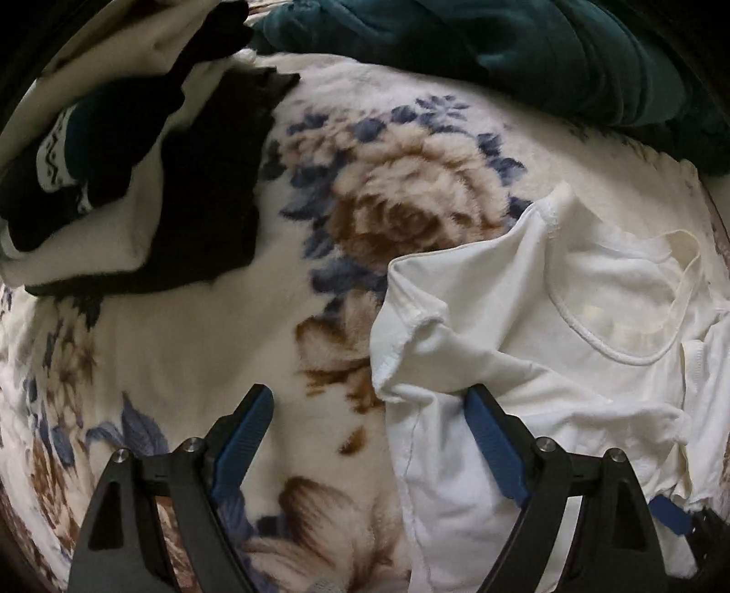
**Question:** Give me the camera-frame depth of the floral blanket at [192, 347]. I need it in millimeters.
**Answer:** 153 mm.

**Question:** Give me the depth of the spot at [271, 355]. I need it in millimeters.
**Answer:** 152 mm.

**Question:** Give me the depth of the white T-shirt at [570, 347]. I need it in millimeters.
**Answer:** 134 mm.

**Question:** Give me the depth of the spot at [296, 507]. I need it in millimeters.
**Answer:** 128 mm.

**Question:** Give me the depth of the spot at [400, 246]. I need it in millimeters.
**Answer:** 162 mm.

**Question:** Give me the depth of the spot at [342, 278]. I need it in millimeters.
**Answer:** 161 mm.

